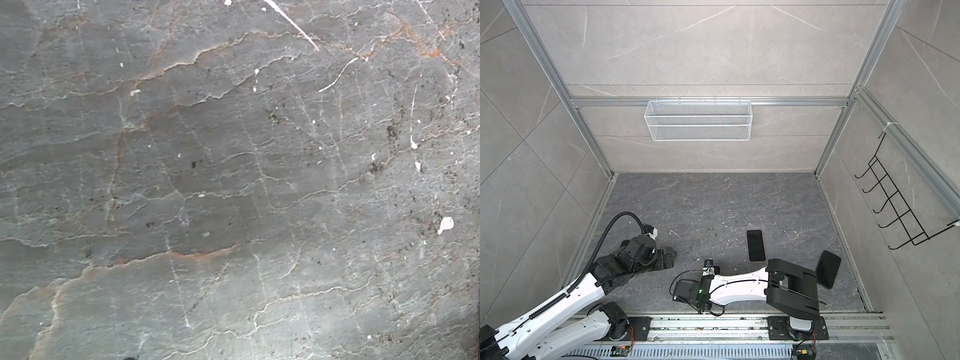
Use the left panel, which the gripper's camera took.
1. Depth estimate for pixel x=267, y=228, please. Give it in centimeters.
21.1cm.
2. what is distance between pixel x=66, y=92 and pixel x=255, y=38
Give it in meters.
About 0.097m apart.
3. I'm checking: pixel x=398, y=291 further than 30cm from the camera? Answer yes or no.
no
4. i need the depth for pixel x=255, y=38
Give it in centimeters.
The camera is 21.9cm from pixel x=255, y=38.
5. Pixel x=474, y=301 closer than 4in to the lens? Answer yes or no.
no
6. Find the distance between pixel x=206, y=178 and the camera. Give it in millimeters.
I'd estimate 211mm.
